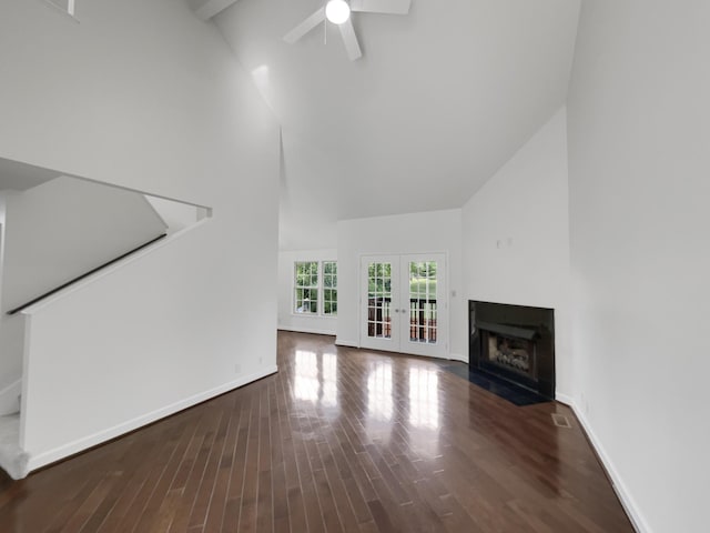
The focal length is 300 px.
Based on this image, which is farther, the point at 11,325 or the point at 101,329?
the point at 11,325

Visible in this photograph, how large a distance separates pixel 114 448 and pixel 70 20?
11.9 ft

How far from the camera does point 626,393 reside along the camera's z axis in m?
2.05

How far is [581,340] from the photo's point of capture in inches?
127

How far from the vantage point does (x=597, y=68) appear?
2.54m

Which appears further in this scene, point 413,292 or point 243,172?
point 413,292

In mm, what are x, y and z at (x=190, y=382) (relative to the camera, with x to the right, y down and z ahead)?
(-1912, 1346, 3525)

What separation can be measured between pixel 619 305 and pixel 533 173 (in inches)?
98.9

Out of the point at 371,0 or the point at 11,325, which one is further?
the point at 11,325

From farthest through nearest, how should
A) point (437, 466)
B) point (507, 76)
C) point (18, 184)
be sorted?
point (507, 76), point (18, 184), point (437, 466)

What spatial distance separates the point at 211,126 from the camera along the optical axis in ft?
12.6

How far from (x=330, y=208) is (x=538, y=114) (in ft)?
12.8

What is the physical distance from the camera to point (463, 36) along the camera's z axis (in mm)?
3131

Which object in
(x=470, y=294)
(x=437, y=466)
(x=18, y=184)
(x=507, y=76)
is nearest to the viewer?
(x=437, y=466)

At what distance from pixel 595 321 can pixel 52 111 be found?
4915 mm

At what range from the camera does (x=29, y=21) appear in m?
2.29

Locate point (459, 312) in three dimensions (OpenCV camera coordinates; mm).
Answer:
(1908, 838, 5527)

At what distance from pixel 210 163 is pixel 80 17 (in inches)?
61.9

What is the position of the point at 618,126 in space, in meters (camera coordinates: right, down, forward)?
(1.87, -1.00, 2.16)

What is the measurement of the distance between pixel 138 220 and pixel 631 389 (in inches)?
213

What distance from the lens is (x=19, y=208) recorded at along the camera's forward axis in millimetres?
3135

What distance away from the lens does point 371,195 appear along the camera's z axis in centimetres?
578

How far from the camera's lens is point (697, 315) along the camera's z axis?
1.31 m
